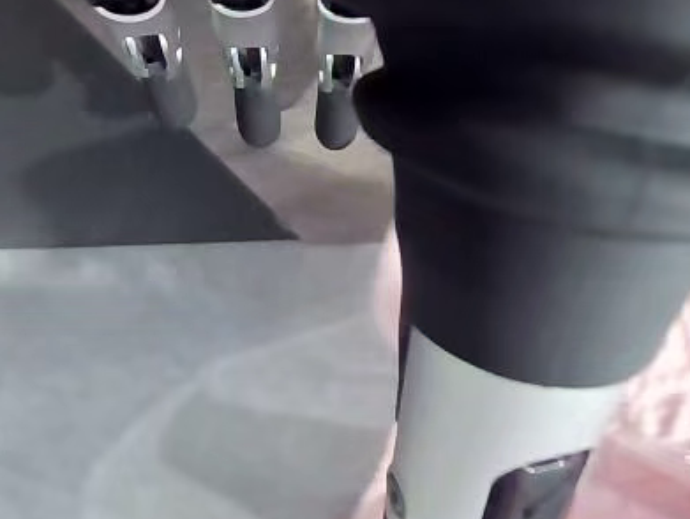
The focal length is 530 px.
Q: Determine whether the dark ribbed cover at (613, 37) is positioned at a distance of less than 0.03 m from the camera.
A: no
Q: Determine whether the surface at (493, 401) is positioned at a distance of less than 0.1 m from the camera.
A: yes
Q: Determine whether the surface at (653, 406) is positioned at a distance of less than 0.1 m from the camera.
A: no
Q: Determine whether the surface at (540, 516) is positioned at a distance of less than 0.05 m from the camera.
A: no
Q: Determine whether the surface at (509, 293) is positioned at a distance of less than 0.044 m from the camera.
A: no
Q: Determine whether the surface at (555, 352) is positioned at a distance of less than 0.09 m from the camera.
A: yes
